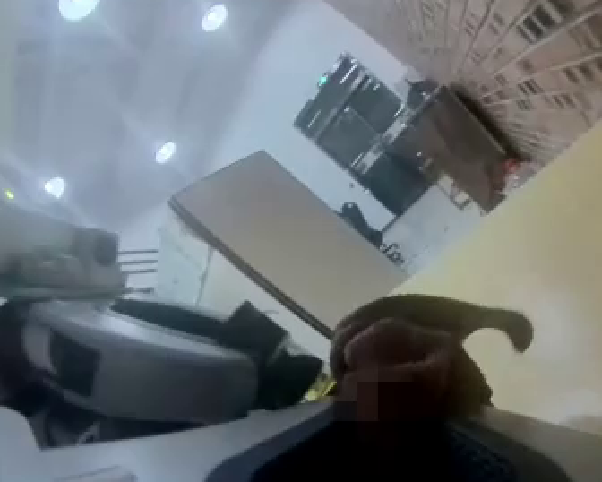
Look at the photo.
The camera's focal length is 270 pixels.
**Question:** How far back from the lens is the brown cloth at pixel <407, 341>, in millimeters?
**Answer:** 86mm

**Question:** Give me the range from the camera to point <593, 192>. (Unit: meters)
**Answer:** 0.192m

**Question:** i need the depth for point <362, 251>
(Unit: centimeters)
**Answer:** 214.0cm

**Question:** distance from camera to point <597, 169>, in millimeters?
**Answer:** 206mm

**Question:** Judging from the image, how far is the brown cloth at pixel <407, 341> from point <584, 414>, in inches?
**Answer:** 5.9in

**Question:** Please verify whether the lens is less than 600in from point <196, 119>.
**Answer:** Yes

